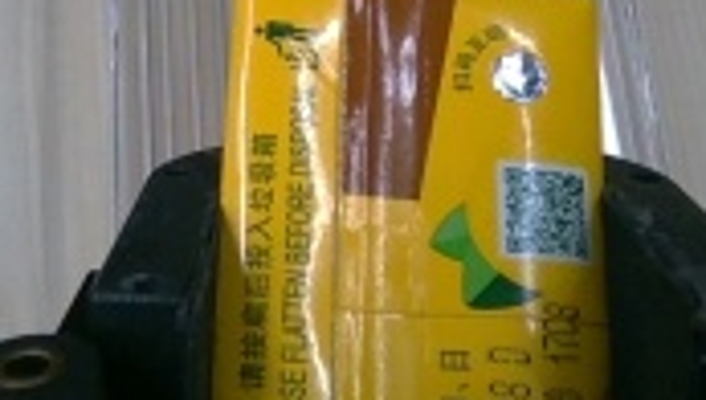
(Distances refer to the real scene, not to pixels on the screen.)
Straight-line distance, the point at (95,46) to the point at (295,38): 25.2 centimetres.
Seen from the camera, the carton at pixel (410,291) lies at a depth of 8.4 centimetres.
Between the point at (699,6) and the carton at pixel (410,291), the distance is 31.7 centimetres.
